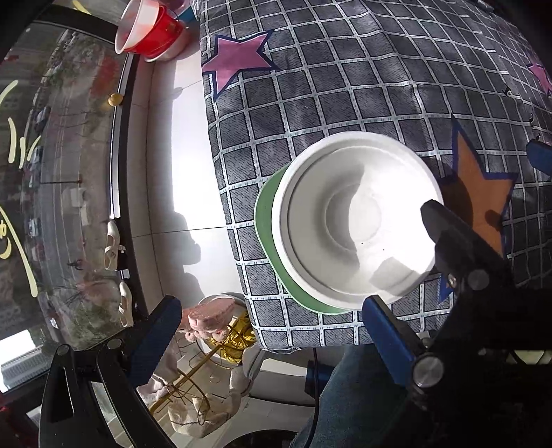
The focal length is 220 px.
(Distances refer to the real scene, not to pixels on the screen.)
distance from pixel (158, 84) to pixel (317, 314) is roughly 137.0 centimetres
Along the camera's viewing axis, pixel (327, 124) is 20.3 centimetres out.
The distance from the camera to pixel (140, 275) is 90.7 centimetres.
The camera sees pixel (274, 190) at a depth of 19.1 centimetres.
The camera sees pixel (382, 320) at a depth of 8.2 centimetres.
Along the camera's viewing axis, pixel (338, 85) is 19.3 centimetres out.
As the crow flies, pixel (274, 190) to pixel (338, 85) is 14.1 centimetres.
